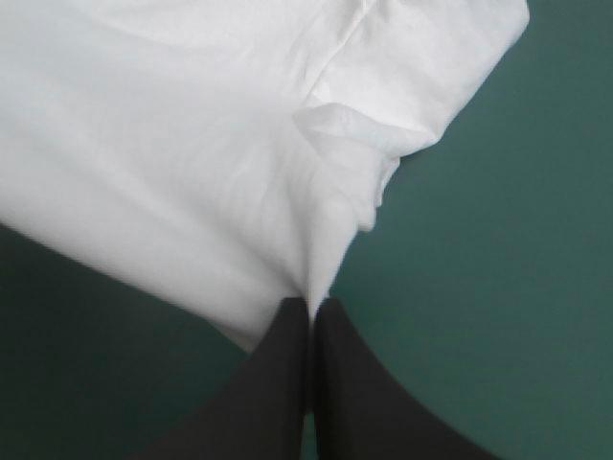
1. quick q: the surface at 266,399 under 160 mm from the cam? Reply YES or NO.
YES.
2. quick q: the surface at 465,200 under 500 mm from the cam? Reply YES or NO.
YES.
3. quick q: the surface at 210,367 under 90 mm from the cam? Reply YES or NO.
NO.
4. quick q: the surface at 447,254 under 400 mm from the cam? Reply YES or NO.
YES.
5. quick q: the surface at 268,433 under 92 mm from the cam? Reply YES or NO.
YES.
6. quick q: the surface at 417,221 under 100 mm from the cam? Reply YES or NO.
NO.
